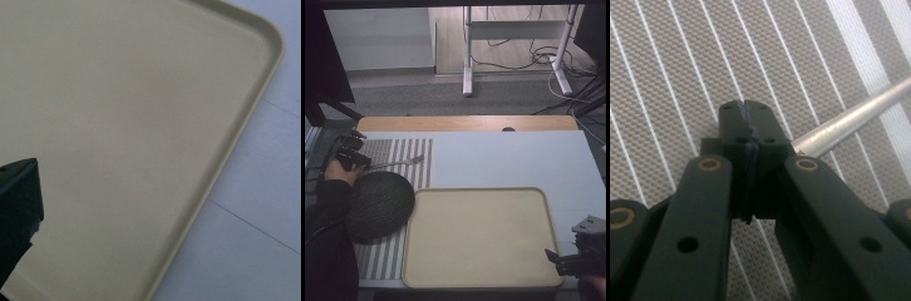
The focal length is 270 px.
what is distance of pixel column 816, row 122 to the camera
Say it as you would aloud. eleven centimetres
Compute the depth of pixel column 622, row 48 in camera coordinates. Say it as you would aloud. ten centimetres
Seen from the camera, which is farther off, pixel column 677, row 144 or pixel column 907, row 79? pixel column 907, row 79
What depth does the camera see pixel column 811, row 84 at? Say it as you would aloud. eleven centimetres
What's the z-distance of pixel column 885, row 58 from the camera? Say it as you would aloud. twelve centimetres
How far back from the lens is pixel column 708, row 77? Say it as you would aloud. ten centimetres
Give the 3D distance separating pixel column 885, row 58 and pixel column 811, row 84. Say it as you would aloud. three centimetres
